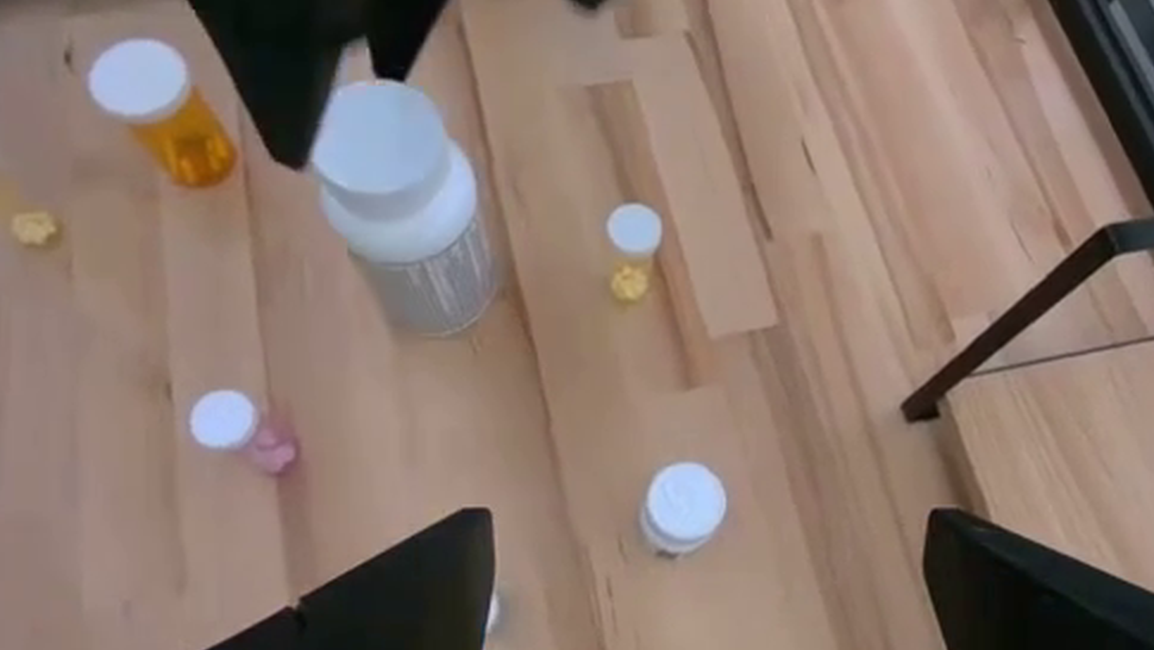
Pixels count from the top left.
Q1. Find the true width of the white cap seen at column 141, row 79. [inches]
A1. about 1.8 inches

Q2. Which is the closer of the two, the white cap seen at column 141, row 79 or the bottle seen at column 391, row 163?
A2. the bottle

